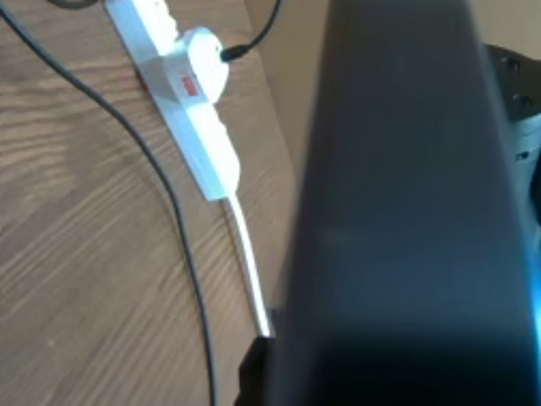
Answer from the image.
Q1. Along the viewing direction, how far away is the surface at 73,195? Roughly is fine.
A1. 0.44 m

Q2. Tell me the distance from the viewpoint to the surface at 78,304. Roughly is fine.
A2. 0.42 m

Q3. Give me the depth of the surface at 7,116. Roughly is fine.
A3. 0.40 m

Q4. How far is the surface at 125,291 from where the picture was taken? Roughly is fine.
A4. 0.47 m

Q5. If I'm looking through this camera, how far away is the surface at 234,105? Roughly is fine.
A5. 0.78 m

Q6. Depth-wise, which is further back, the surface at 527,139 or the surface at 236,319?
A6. the surface at 236,319

